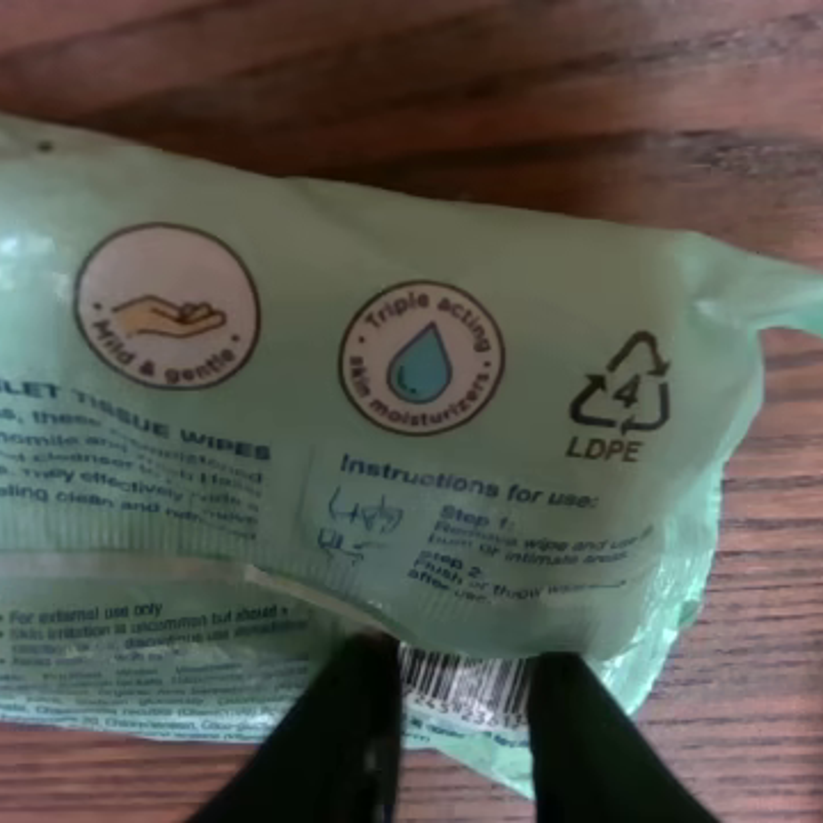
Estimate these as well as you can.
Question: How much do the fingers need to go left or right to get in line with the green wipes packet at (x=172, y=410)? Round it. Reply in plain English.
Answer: Lining my fingers up with the green wipes packet at (x=172, y=410) takes a sideways move of 3 cm left.

